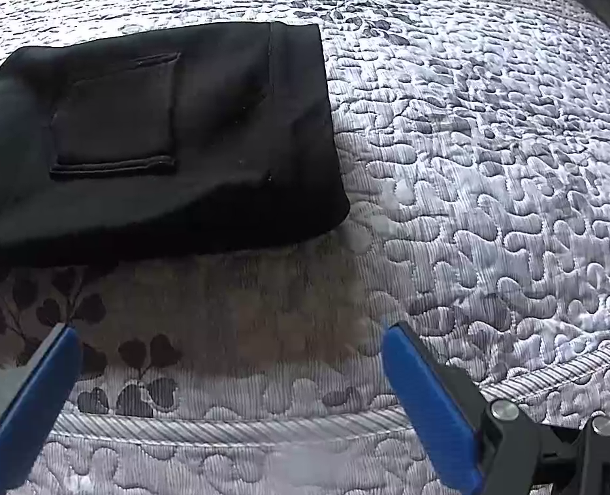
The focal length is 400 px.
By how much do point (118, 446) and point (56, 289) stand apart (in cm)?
10.4

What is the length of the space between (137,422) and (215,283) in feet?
0.31

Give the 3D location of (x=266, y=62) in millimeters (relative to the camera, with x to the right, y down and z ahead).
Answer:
(-20, -109, 220)

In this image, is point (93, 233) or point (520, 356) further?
point (520, 356)

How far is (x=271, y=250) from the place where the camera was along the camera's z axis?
0.810ft

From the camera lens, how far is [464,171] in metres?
0.29

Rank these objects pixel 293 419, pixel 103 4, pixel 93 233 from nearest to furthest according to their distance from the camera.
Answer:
pixel 93 233 < pixel 293 419 < pixel 103 4

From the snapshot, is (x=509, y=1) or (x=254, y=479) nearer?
(x=254, y=479)

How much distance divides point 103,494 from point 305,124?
0.23 m

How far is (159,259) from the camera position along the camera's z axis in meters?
0.23

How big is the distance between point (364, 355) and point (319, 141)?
0.407ft

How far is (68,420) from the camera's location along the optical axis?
18.7 centimetres

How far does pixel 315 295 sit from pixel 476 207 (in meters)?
0.14

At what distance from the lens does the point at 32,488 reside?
0.538ft

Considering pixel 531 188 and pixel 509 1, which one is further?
pixel 509 1

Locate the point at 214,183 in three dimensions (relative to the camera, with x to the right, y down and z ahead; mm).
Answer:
(-44, -31, 190)

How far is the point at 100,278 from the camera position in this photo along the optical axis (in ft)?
0.73

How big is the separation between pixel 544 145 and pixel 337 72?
0.20 m

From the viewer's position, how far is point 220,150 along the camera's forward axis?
0.661 ft

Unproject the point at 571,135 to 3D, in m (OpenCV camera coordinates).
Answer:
(0.276, -0.105, 0.330)

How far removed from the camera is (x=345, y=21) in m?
0.39

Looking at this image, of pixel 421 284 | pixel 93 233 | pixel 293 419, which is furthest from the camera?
pixel 421 284

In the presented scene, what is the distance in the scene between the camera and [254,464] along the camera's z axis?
0.20 metres
